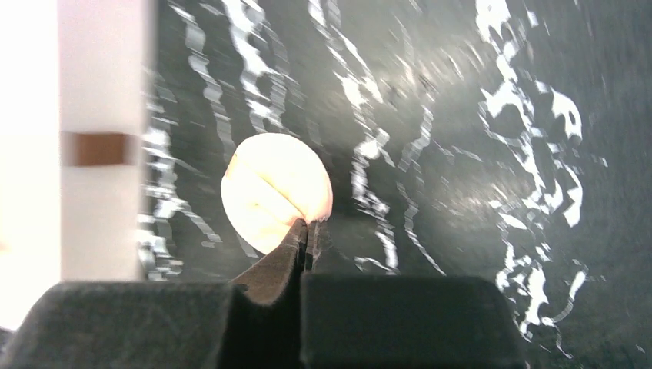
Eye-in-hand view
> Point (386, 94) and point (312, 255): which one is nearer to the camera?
Point (312, 255).
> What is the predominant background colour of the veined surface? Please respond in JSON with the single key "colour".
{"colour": "black"}
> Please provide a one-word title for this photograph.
Gripper
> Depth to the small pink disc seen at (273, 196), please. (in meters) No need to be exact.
Approx. 0.16 m.
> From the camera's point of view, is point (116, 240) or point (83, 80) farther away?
Point (116, 240).
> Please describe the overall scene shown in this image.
A dark gripper reaches in from the bottom of the view, with its tip at a pale, rounded object. Beneath it lies a dark surface with white, marble-like veining, and a blurred white object with a brown patch stands along the left side.
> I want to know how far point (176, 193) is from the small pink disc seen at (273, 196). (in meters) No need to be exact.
Approx. 0.13 m.
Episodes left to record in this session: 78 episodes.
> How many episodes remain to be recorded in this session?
There are 78 episodes left to record in this session.
